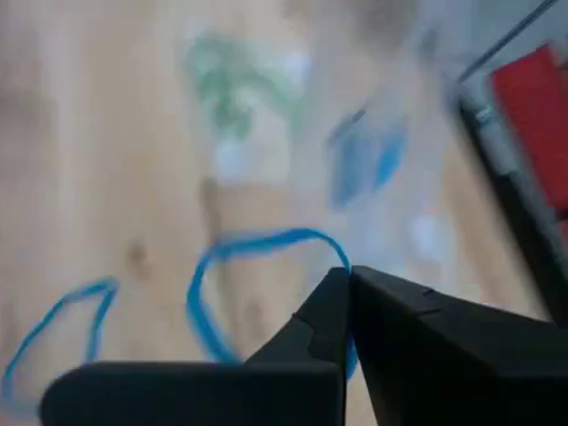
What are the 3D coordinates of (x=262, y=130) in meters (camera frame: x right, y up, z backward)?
(-0.019, 0.072, -0.338)

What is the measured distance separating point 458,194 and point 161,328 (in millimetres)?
345

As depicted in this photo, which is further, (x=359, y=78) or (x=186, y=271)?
(x=359, y=78)

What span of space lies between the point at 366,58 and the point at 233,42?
172mm

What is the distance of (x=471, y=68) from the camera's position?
1.38 metres

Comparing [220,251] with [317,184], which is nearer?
[220,251]

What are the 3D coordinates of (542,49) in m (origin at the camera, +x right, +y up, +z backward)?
(0.862, 0.547, -1.211)

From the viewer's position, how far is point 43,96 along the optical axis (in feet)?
0.89

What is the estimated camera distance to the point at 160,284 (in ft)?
0.83

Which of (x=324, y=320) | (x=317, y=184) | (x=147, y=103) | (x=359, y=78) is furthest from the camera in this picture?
(x=359, y=78)

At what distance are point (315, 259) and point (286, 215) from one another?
42 millimetres

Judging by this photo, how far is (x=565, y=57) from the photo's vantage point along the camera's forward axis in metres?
1.16

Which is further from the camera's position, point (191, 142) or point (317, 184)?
point (317, 184)

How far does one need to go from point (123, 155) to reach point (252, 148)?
0.329 ft

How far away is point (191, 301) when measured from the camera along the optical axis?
255 millimetres

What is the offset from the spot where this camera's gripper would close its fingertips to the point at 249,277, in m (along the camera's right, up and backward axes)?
(-0.043, -0.027, -0.171)

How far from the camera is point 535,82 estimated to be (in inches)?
47.98

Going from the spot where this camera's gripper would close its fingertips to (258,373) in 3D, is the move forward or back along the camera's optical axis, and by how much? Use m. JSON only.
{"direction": "back", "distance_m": 0.071}

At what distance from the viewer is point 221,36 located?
0.36 meters

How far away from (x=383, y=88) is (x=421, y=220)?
0.557 feet

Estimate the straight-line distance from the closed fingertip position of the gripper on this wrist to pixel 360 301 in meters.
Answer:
0.03

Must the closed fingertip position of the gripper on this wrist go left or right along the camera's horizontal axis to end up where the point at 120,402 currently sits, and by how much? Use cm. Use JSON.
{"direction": "left", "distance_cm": 3.4}

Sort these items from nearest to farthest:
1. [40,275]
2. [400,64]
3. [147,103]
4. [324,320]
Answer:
[324,320] → [40,275] → [147,103] → [400,64]

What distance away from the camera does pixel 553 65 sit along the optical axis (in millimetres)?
1186

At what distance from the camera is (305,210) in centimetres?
32.4

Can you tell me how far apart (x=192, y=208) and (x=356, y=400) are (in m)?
0.18

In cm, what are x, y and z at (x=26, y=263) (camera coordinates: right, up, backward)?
(-14.6, -2.9, -22.7)
